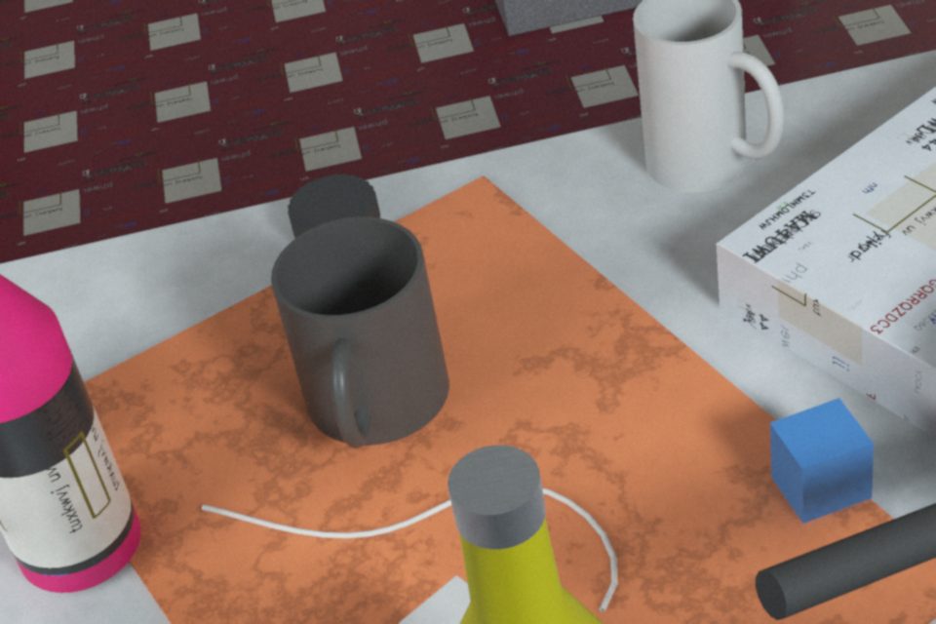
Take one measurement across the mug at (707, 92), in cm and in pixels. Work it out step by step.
True span ≈ 8.9 cm
Edge pixels: (641, 98), (777, 86)
Apparent span = sqrt((777 - 641)^2 + (98 - 86)^2) = 137 px
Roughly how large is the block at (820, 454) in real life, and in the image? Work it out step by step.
True span ≈ 5.5 cm
Edge pixels: (804, 411), (840, 509)
Apparent span = sqrt((840 - 804)^2 + (509 - 411)^2) = 104 px
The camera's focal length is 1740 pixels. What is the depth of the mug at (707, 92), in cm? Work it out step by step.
Depth = focal length * true span / apparent span = 1740 * 8.9 / 137 = 113.0 cm
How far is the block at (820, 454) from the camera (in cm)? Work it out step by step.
Depth = focal length * true span / apparent span = 1740 * 5.5 / 104 = 92.0 cm
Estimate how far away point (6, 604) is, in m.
0.95
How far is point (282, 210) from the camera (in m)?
1.17
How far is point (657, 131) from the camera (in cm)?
110.8
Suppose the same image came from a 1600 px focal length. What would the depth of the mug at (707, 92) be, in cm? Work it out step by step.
Depth = focal length * true span / apparent span = 1600 * 8.9 / 137 = 103.9 cm
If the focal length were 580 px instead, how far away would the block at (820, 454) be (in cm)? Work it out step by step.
Depth = focal length * true span / apparent span = 580 * 5.5 / 104 = 30.7 cm
